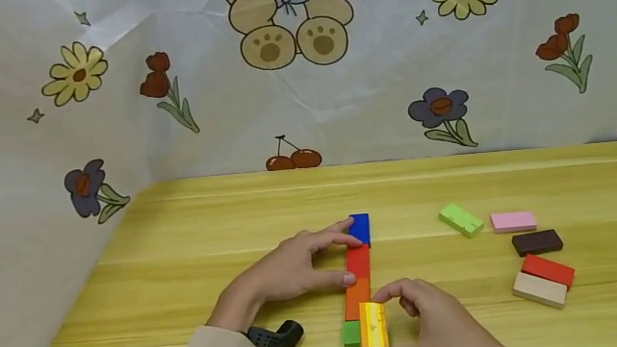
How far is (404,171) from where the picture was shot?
29.37 inches

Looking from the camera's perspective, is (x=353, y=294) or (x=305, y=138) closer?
(x=353, y=294)

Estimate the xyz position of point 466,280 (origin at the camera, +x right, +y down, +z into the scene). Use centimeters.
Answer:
(20.2, 15.2, 57.0)

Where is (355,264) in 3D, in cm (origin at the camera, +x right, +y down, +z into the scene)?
(6.5, 13.4, 61.7)

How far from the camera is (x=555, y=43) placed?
603 mm

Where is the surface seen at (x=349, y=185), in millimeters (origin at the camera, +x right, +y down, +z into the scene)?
(67, 22, 742)

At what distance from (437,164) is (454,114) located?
0.349ft

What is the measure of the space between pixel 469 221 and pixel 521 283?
0.390ft

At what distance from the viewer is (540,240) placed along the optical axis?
1.924ft

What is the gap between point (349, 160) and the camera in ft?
2.63

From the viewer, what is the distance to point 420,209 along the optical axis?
67.0cm

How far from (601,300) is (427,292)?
226mm

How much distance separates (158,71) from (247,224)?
0.29m

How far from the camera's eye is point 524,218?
618mm

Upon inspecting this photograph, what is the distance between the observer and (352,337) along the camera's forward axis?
542mm

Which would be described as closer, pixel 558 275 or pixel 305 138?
pixel 558 275

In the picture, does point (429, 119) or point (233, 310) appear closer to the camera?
point (233, 310)

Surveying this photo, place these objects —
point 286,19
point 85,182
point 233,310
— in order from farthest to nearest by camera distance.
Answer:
point 85,182 > point 286,19 > point 233,310

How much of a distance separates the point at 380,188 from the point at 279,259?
0.702ft

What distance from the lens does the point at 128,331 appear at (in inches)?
24.97

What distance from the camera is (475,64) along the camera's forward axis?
635mm

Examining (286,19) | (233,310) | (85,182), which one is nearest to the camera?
(233,310)

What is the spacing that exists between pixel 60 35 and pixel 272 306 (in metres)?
0.43
